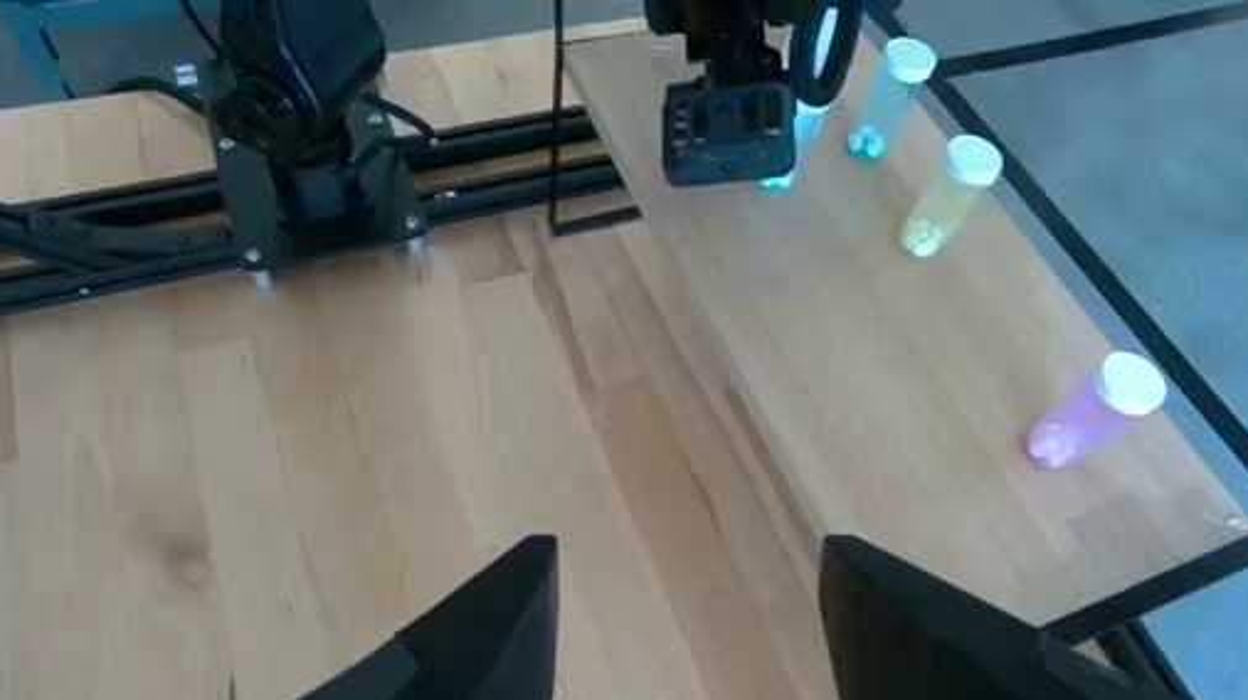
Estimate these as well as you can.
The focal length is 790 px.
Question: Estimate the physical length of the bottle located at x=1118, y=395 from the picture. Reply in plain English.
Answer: It comes to about 64 mm.

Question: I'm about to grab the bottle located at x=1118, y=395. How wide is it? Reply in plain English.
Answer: It's about 25 mm across.

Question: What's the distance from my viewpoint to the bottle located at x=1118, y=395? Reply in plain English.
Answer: I'd estimate 310 mm.

